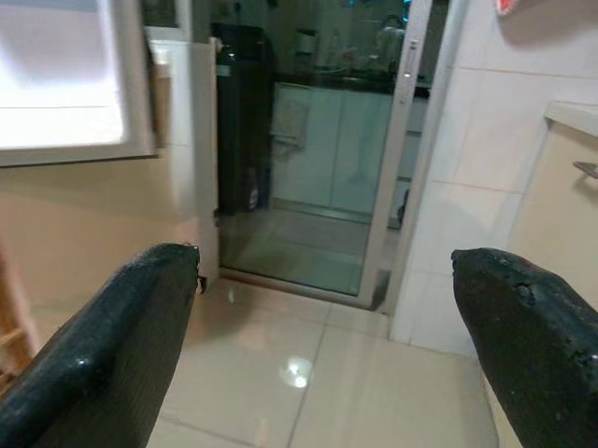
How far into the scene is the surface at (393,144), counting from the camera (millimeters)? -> It's roughly 1029 mm from the lens.
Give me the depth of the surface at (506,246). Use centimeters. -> 94.9 cm.
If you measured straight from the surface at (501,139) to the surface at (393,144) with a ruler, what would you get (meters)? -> Roughly 0.269 m in a straight line.
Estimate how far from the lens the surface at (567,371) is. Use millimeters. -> Estimated at 62 mm.
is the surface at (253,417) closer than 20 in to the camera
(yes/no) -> No.
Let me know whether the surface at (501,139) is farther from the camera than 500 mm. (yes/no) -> Yes.
